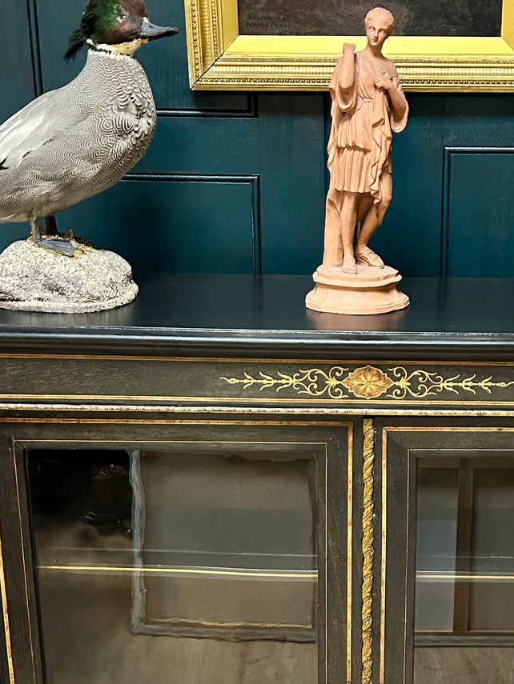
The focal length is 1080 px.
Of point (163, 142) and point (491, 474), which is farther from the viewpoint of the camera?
point (163, 142)

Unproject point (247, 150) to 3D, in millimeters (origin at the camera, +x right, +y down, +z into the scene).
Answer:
(-14, -372, 2169)

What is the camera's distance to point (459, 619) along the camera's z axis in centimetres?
181

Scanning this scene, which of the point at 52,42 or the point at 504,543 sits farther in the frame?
the point at 52,42

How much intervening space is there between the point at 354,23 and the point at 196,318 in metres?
0.71

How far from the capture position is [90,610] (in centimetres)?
188

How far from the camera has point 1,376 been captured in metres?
1.73

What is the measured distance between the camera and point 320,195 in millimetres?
2163

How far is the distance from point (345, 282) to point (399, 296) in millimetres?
98

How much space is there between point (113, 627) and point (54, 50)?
1.10 m

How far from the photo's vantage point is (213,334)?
1658 mm

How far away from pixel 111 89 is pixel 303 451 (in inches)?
26.8

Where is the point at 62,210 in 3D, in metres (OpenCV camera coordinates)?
(-0.37, -0.25, 2.15)

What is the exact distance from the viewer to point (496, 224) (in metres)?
2.12

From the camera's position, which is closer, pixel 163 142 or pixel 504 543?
pixel 504 543

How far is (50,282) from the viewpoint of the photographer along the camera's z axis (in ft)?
6.02

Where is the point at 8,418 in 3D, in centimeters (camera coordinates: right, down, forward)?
(-39, 13, 177)

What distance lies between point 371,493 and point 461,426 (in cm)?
18

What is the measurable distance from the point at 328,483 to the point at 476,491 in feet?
0.81

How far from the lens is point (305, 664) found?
183 centimetres

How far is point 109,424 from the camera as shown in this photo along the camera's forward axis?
1757mm
